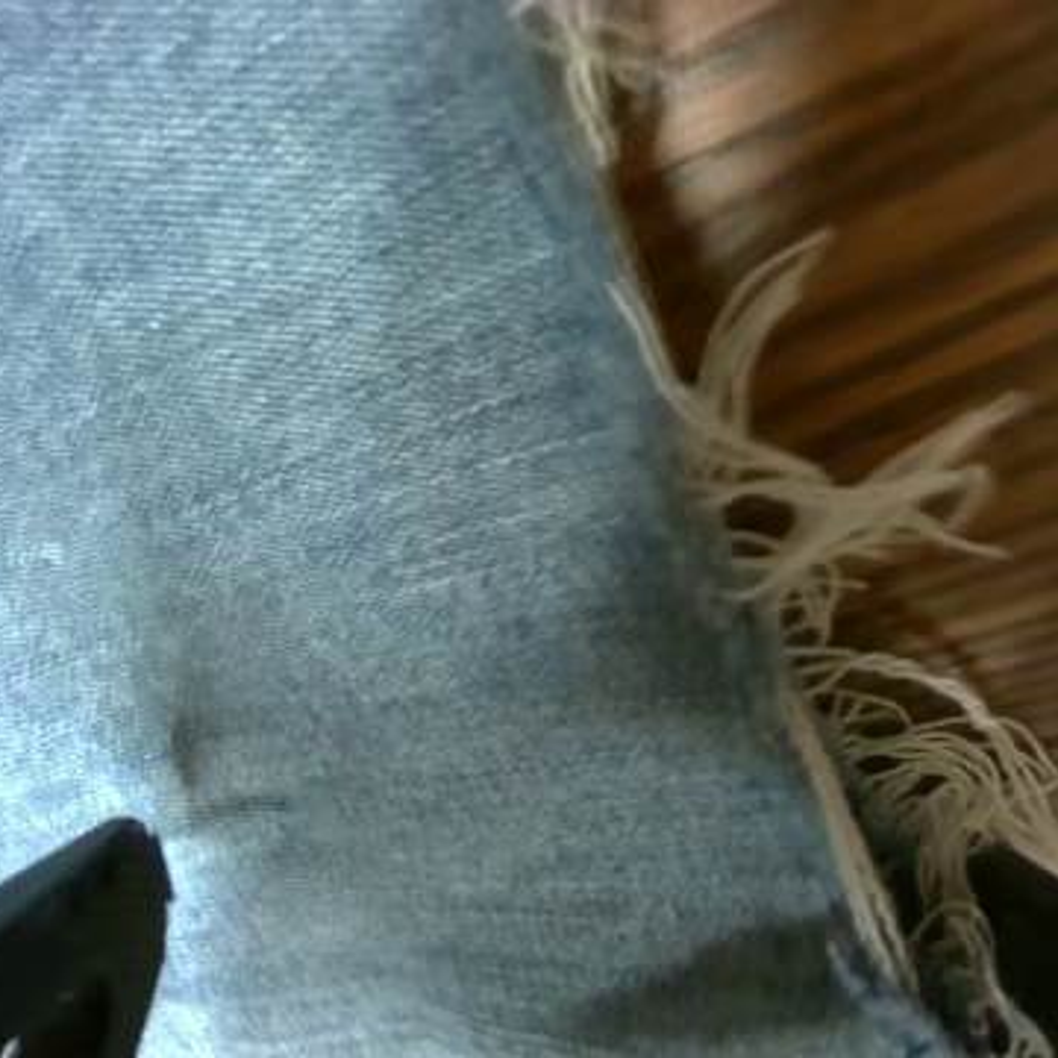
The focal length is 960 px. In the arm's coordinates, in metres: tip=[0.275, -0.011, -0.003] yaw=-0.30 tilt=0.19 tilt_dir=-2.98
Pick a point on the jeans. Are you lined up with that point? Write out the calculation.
Jeans: at (148, 512)
Going straight down, the gripper lands at: (533, 874)
Gap right in the image ≈ -0.035 m
Gap up in the image ≈ 0.036 m
Image right, in the arm's axes = (cos(yaw), sin(yaw)) = (cos(-0.30), sin(-0.30)) = (0.955, -0.296)
Image up, in the arm's axes = (-sin(yaw), cos(yaw)) = (0.296, 0.955)
Move = gap right × image right + gap up × image up = -0.035 × (0.955, -0.296) + 0.036 × (0.296, 0.955) = (-0.023, 0.045) m
New position = tip + move = (0.275, -0.011) + (-0.023, 0.045) = (0.252, 0.034) m
Distance to move = √((-0.023)² + 0.045²) = 0.051 m
Lined up (within 0.02 m)? 0.051 ≥ 0.02, so no
